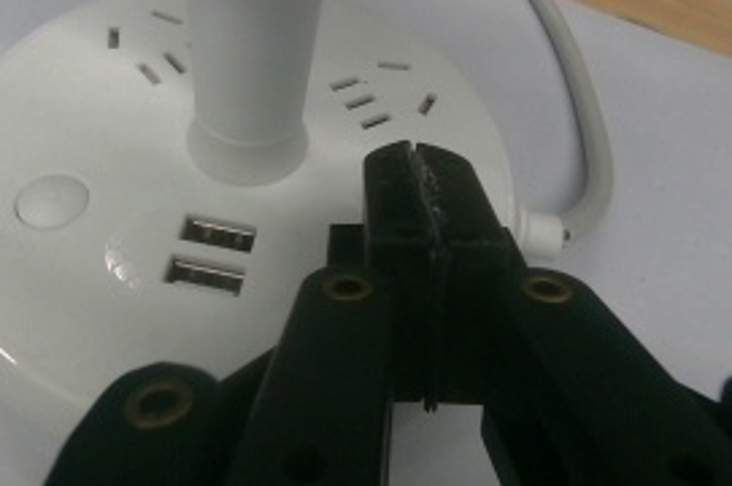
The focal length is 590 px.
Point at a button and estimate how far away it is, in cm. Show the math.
Pixel: (49, 203)
Endpoints: (17, 202), (87, 202)
Size in the image = 87 - 17 = 70 px
True size ≈ 1.2 cm
Depth = focal length × true size / size in the image = 590 × 1.2 / 70 = 10.1 cm
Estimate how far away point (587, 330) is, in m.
0.06
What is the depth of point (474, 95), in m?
0.14
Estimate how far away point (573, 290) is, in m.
0.07
